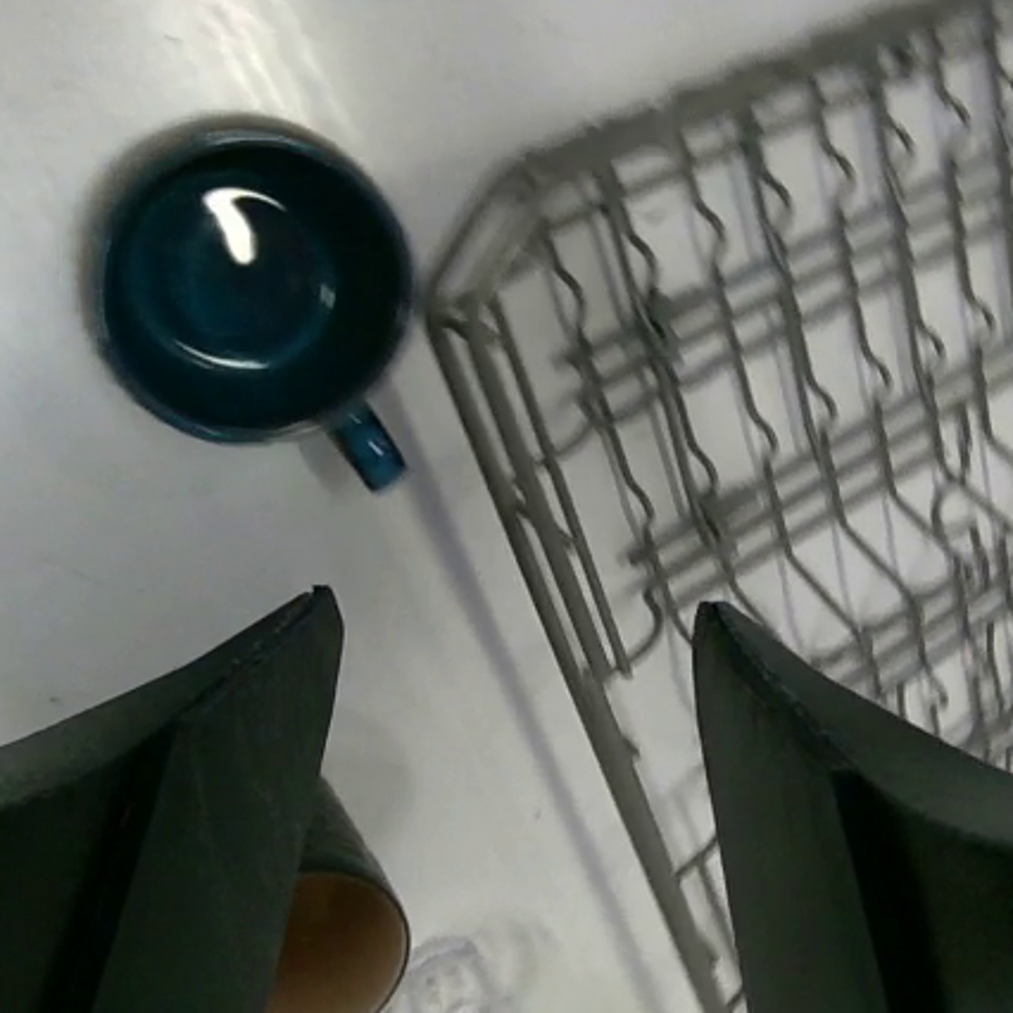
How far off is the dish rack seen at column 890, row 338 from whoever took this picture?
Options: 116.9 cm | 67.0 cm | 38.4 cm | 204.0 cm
38.4 cm
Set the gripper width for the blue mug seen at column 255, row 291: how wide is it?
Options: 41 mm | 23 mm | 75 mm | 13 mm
75 mm
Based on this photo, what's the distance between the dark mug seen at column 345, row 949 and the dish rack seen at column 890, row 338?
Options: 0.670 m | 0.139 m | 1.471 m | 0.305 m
0.305 m
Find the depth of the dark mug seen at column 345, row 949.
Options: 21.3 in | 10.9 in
10.9 in
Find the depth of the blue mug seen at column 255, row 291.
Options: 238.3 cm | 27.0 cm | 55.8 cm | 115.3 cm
27.0 cm
